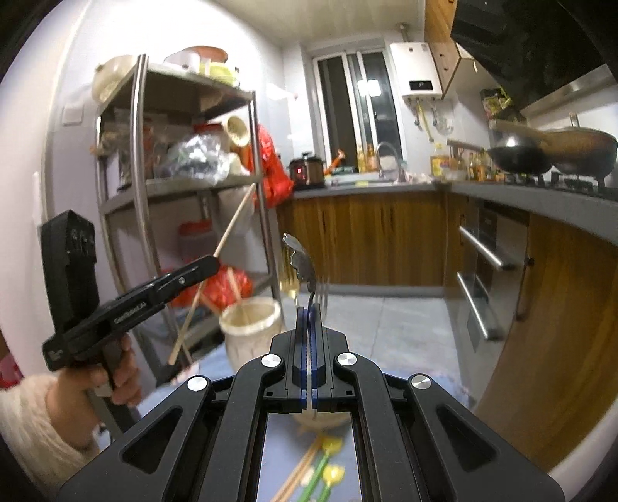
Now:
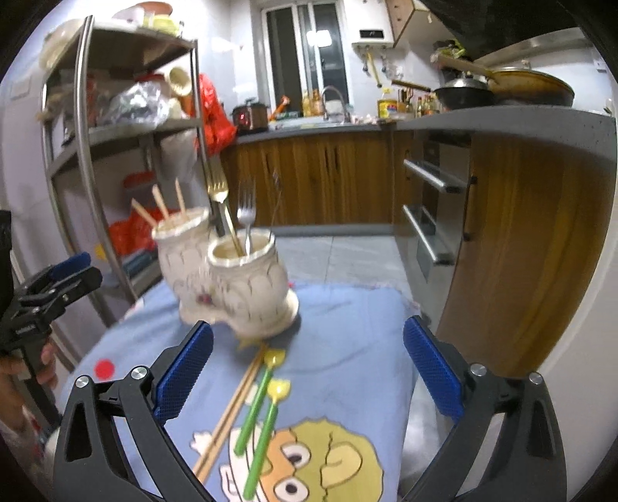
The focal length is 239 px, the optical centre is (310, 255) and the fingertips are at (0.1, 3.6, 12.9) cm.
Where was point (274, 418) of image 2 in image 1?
[327, 498]
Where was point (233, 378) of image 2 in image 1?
[291, 458]
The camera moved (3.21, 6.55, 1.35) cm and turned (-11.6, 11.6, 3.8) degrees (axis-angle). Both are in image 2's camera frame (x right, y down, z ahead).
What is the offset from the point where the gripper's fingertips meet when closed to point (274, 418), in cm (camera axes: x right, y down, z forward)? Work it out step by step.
In image 1: (327, 498)
Lens distortion: too large to triangulate
Depth by eye ≈ 18.6 cm
Right of the camera ≈ -3.4 cm
Down from the camera ≈ 15.5 cm
From the fingertips = (right, down, depth) - fingertips = (-3.4, 15.5, 18.6) - (0.1, 3.6, 12.9) = (-3.5, 11.9, 5.7) cm
Is that point where the fingertips would close? no
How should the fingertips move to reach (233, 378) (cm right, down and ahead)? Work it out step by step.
In image 1: (291, 458)
Lens distortion: too large to triangulate
Depth by eye ≈ 23.1 cm
Right of the camera ≈ -8.6 cm
Down from the camera ≈ 13.8 cm
From the fingertips = (right, down, depth) - fingertips = (-8.6, 13.8, 23.1) - (0.1, 3.6, 12.9) = (-8.7, 10.2, 10.2) cm
Is that point where the fingertips would close? no
